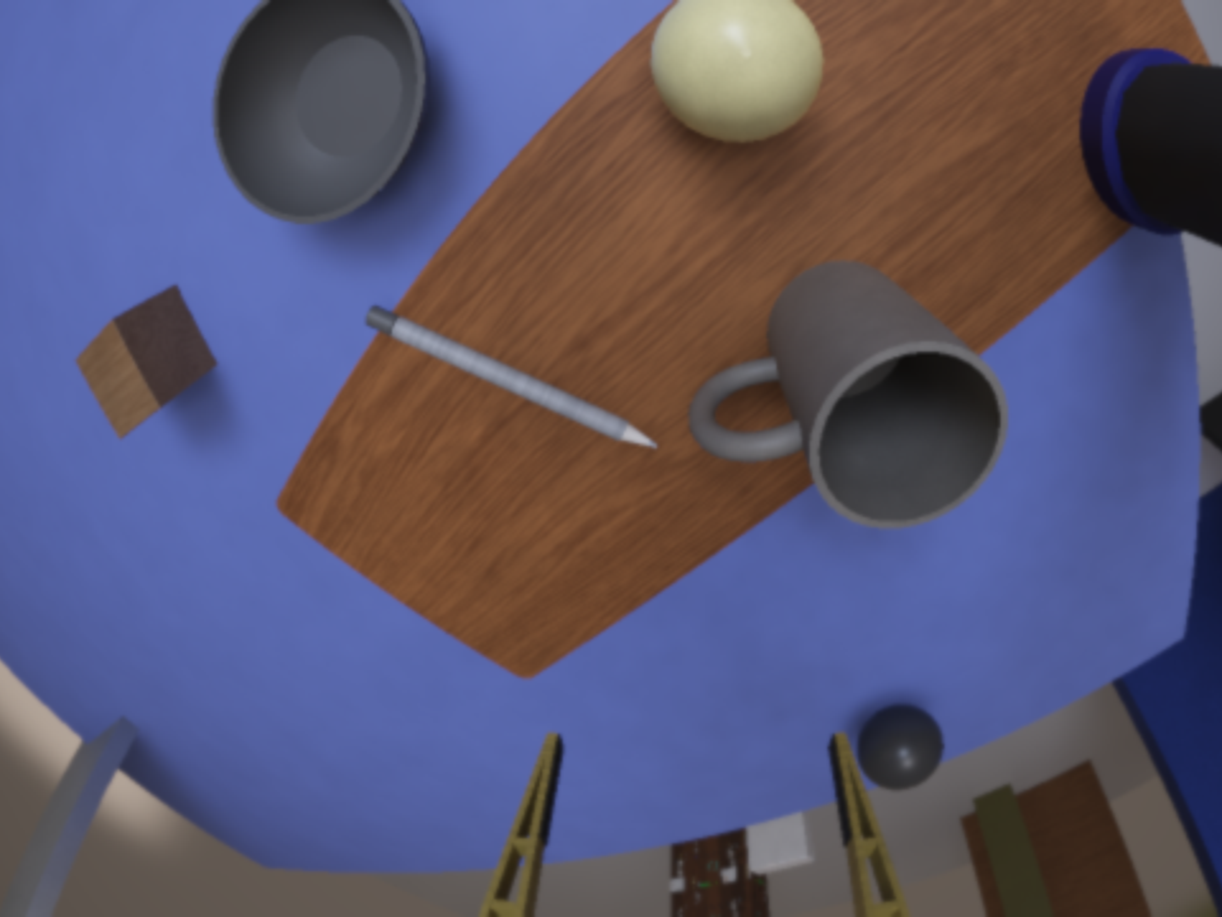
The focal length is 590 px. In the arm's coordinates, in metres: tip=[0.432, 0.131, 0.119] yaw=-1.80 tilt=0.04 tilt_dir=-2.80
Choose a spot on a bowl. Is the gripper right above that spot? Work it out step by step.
Bowl: pixel (319, 103)
Where the gripper would land: (687, 406)
Offset right in the image ≈ -0.153 m
Offset up in the image ≈ 0.155 m
Image right, in the arm's axes = (cos(yaw), sin(yaw)) = (cos(-1.80), sin(-1.80)) = (-0.227, -0.974)
Image up, in the arm's axes = (-sin(yaw), cos(yaw)) = (0.974, -0.227)
Move = offset right · image right + offset up · image up = -0.153 · (-0.227, -0.974) + 0.155 · (0.974, -0.227) = (0.186, 0.114) m
Goal = tip + move = (0.432, 0.131) + (0.186, 0.114) = (0.618, 0.245) m
Length of the move = √(0.186² + 0.114²) = 0.218 m
Lined up (within 0.02 m)? 0.218 ≥ 0.02, so no
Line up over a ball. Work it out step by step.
Ball: pixel (737, 67)
Where the gripper would land: (687, 406)
Offset right in the image ≈ 0.016 m
Offset up in the image ≈ 0.142 m
Image right, in the arm's axes = (cos(yaw), sin(yaw)) = (cos(-1.80), sin(-1.80)) = (-0.227, -0.974)
Image up, in the arm's axes = (-sin(yaw), cos(yaw)) = (0.974, -0.227)
Move = offset right · image right + offset up · image up = 0.016 · (-0.227, -0.974) + 0.142 · (0.974, -0.227) = (0.135, -0.048) m
Goal = tip + move = (0.432, 0.131) + (0.135, -0.048) = (0.567, 0.083) m
Length of the move = √(0.135² + (-0.048)²) = 0.143 m
Already lined up (within 0.02 m)? 0.143 ≥ 0.02, so no
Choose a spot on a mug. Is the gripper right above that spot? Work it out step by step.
Mug: pixel (882, 424)
Where the gripper would land: (687, 406)
Offset right in the image ≈ 0.081 m
Offset up in the image ≈ 0.010 m (as if seen from straight overhead; perspective puts the point's pixel below the landing spot)
Image right, in the arm's axes = (cos(yaw), sin(yaw)) = (cos(-1.80), sin(-1.80)) = (-0.227, -0.974)
Image up, in the arm's axes = (-sin(yaw), cos(yaw)) = (0.974, -0.227)
Move = offset right · image right + offset up · image up = 0.081 · (-0.227, -0.974) + 0.010 · (0.974, -0.227) = (-0.009, -0.081) m
Goal = tip + move = (0.432, 0.131) + (-0.009, -0.081) = (0.423, 0.050) m
Length of the move = √((-0.009)² + (-0.081)²) = 0.081 m
Lined up (within 0.02 m)? 0.081 ≥ 0.02, so no
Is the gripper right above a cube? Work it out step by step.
Cube: pixel (146, 360)
Where the gripper would land: (687, 406)
Offset right in the image ≈ -0.263 m
Offset up in the image ≈ 0.061 m
Image right, in the arm's axes = (cos(yaw), sin(yaw)) = (cos(-1.80), sin(-1.80)) = (-0.227, -0.974)
Image up, in the arm's axes = (-sin(yaw), cos(yaw)) = (0.974, -0.227)
Move = offset right · image right + offset up · image up = -0.263 · (-0.227, -0.974) + 0.061 · (0.974, -0.227) = (0.119, 0.242) m
Goal = tip + move = (0.432, 0.131) + (0.119, 0.242) = (0.551, 0.373) m
Length of the move = √(0.119² + 0.242²) = 0.270 m
Lined up (within 0.02 m)? 0.270 ≥ 0.02, so no
